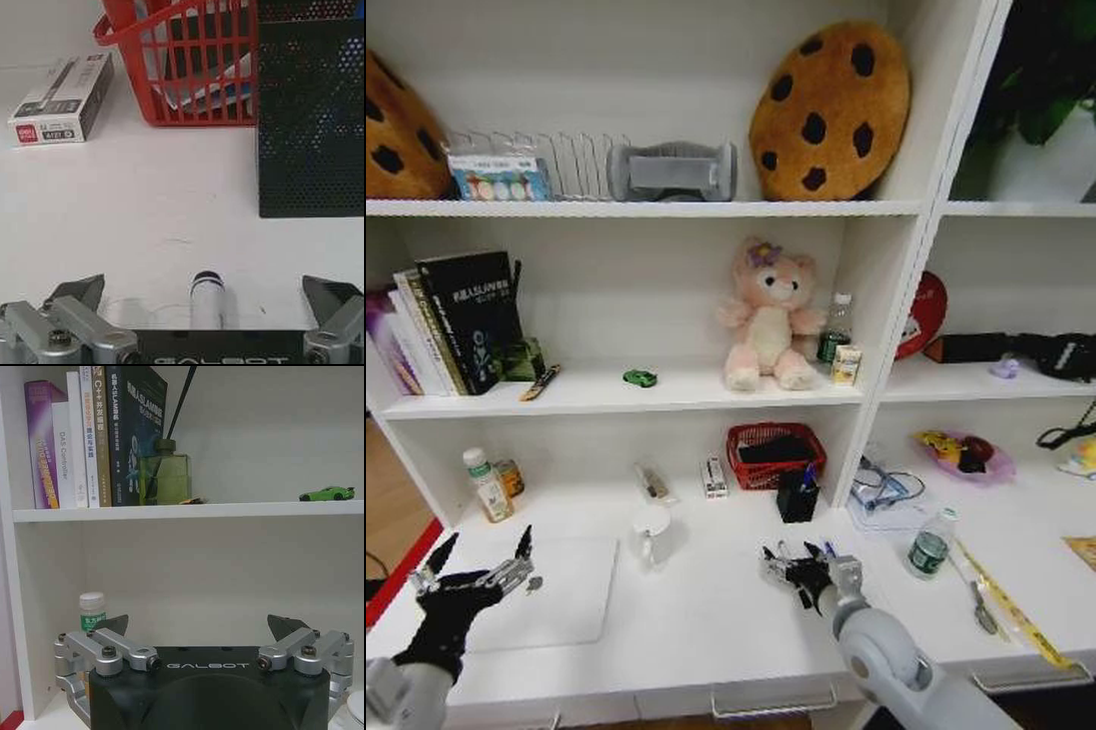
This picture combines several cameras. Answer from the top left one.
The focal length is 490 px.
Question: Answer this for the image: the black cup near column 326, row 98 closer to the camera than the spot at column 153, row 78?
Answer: yes

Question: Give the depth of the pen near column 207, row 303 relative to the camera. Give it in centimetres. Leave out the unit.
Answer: 21.4

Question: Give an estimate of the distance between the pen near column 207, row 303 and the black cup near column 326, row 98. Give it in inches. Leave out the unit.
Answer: 4.4

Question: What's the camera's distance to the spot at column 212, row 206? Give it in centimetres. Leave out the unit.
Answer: 28.8

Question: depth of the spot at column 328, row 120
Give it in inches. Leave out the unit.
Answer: 9.4

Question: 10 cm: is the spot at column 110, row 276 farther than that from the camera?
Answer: yes

